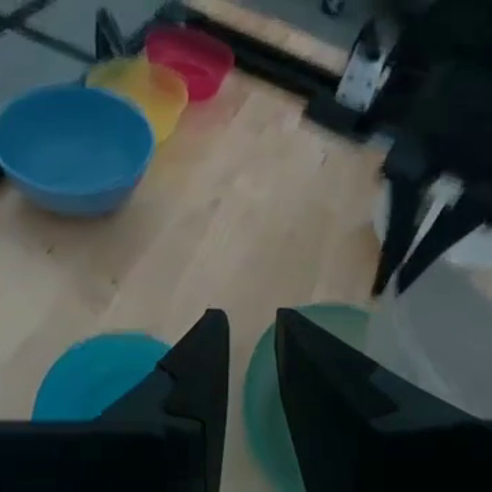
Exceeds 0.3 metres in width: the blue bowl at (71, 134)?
No.

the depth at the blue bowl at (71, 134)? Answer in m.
Close to 0.471 metres.

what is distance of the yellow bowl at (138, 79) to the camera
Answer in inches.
It's 23.2 inches away.

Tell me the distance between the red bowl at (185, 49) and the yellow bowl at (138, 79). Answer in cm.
roughly 10.8 centimetres

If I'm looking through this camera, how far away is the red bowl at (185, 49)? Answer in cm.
Its depth is about 65.0 centimetres.

